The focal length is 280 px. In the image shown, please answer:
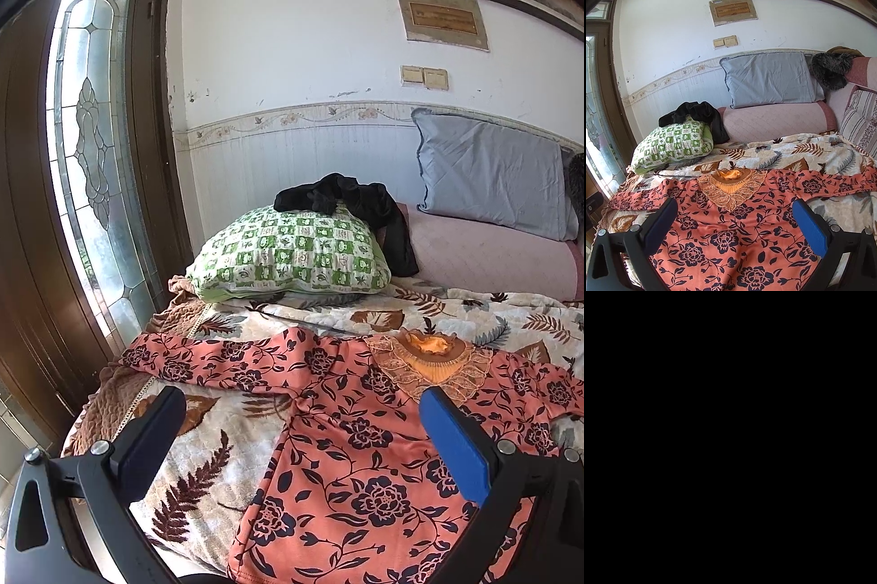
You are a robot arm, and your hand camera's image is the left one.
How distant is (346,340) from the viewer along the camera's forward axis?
558 millimetres

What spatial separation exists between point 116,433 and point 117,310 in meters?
0.65

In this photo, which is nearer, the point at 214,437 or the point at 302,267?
the point at 214,437

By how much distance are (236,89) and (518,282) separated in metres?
1.25

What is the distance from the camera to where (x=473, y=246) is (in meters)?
0.67

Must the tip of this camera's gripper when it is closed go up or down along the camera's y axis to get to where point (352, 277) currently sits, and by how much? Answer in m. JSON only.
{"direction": "up", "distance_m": 0.076}

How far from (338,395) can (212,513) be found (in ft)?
0.88

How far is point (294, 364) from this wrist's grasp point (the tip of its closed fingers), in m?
0.36

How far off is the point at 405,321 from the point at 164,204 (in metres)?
1.04

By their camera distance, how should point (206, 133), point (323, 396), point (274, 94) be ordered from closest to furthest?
point (323, 396) → point (274, 94) → point (206, 133)

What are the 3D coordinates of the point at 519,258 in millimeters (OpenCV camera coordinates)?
(676, -114, 616)

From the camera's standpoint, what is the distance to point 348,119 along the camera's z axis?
849mm

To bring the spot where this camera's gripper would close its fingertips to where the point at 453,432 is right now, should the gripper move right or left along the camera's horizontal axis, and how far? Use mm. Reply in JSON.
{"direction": "right", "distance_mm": 52}

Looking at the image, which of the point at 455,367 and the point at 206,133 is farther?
the point at 206,133

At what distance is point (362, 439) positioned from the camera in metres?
0.35

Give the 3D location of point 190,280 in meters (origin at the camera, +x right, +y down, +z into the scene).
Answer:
(-0.305, -0.035, 0.784)

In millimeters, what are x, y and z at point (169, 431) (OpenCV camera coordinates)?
(-48, 53, 89)

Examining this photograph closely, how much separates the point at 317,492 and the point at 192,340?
0.43 m

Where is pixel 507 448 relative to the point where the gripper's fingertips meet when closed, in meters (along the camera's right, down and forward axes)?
(0.062, 0.004, -0.074)

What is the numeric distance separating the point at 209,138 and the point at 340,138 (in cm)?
57.4

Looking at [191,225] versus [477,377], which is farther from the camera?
[191,225]

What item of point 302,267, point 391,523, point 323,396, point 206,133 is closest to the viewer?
point 391,523

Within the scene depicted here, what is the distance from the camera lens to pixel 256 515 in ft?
0.84

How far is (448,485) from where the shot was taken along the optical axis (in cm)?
24.6

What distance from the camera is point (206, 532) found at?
0.787 feet

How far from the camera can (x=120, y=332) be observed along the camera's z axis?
891 millimetres

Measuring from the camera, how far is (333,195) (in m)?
0.77
